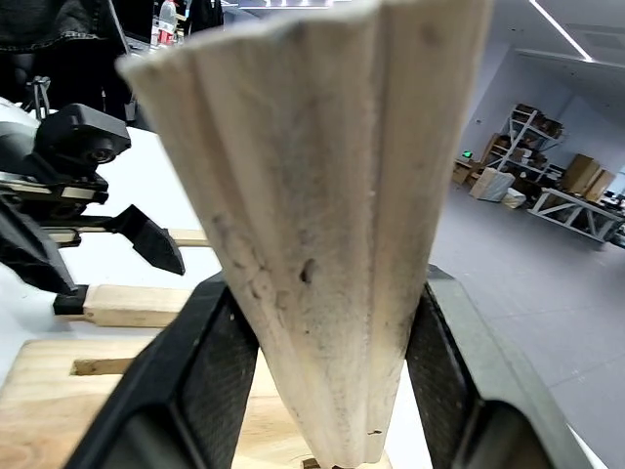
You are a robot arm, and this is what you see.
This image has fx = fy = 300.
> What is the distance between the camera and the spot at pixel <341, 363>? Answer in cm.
about 7.5 cm
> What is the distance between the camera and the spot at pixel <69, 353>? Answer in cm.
about 21.3 cm
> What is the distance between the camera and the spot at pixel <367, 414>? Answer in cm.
about 9.7 cm
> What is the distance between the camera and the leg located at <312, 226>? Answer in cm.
about 5.3 cm
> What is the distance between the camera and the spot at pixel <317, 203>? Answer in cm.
about 5.2 cm
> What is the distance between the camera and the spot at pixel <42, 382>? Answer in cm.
about 19.1 cm
